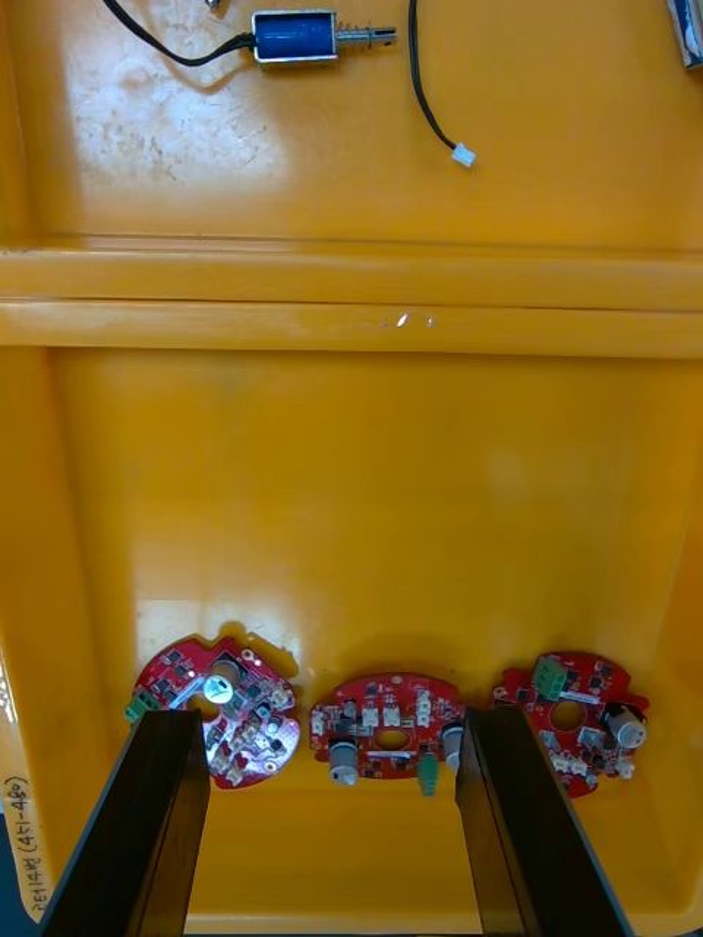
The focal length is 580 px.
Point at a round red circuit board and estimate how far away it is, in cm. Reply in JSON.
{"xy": [249, 734], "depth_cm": 30.6}
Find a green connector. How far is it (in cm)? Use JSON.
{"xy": [549, 678], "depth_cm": 30.1}
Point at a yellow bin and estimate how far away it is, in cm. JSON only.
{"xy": [299, 366], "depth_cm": 25.3}
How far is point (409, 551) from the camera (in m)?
0.285
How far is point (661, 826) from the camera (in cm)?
30.5
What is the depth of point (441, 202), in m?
0.233
